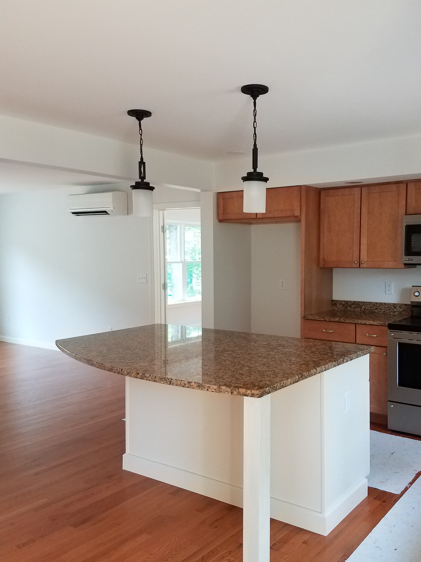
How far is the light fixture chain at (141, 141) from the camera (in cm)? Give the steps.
Opposite edges: (139, 120), (142, 161)
Physical span ≈ 27.8 cm
Span in pixels = √((142 - 139)² + (161 - 120)²) = 41 px
Focal length ≈ 510 px
Distance = focal length · physical span / span in pixels = 510 · 27.8 / 41 = 345.8 cm
